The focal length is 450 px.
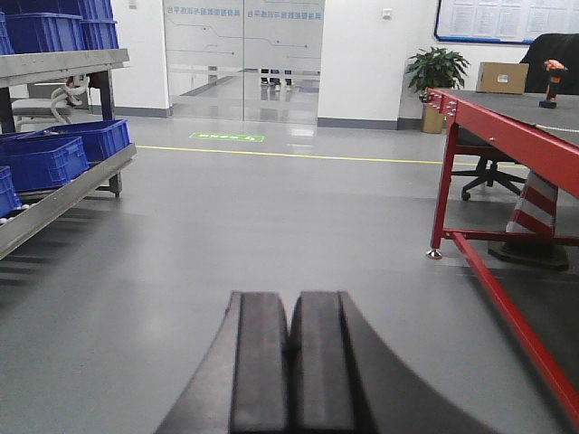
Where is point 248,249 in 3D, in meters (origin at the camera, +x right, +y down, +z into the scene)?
(-0.214, 0.234, 2.249)

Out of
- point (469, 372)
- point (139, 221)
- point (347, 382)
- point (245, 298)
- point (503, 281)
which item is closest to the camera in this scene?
point (347, 382)

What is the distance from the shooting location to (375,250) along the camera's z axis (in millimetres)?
2281

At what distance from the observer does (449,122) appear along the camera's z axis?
82.25 inches

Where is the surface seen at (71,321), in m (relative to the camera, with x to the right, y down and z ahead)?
(-0.812, 0.439, 1.658)

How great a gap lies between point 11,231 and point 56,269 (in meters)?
0.48

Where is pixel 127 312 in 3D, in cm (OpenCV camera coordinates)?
(-63.0, 42.2, 172.4)

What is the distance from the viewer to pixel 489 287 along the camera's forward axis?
1.71 metres

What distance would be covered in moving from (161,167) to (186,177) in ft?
1.15

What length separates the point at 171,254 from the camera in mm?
2171

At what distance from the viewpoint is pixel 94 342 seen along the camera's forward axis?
5.107 ft

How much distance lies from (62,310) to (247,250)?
2.803 feet

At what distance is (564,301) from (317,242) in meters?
1.12

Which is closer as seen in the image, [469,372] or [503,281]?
[469,372]

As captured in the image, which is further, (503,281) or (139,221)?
(139,221)

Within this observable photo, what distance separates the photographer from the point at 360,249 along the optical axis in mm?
2286

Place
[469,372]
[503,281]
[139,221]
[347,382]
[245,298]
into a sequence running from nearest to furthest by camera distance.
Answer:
[347,382] → [245,298] → [469,372] → [503,281] → [139,221]

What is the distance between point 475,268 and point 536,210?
1.798 ft

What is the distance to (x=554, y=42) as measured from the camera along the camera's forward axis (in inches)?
116.84

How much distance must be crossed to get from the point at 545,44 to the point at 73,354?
3276 millimetres

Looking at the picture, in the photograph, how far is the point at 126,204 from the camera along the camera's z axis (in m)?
2.77

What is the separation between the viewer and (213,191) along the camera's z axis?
3.04 metres

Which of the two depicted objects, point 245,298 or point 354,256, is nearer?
point 245,298
